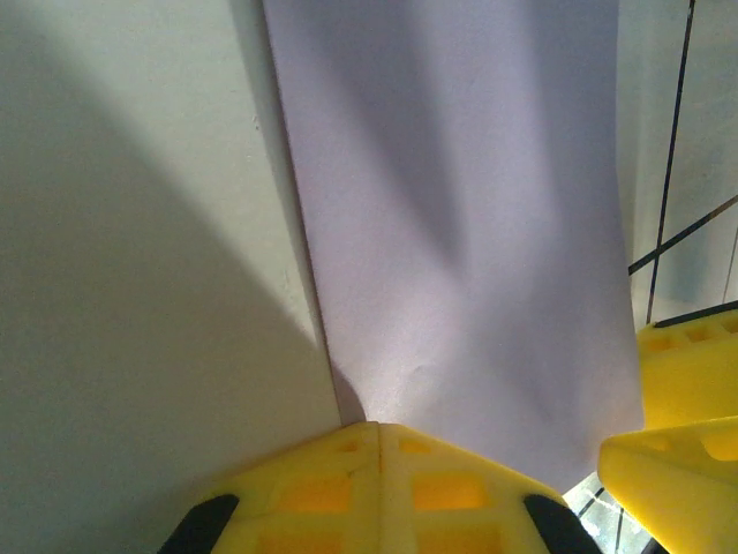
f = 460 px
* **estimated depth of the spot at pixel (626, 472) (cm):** 11.8
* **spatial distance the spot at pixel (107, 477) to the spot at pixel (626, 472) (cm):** 12.0
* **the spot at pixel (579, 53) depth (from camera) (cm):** 10.7
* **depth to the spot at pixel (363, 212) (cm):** 7.9
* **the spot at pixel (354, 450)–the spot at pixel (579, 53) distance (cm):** 10.2
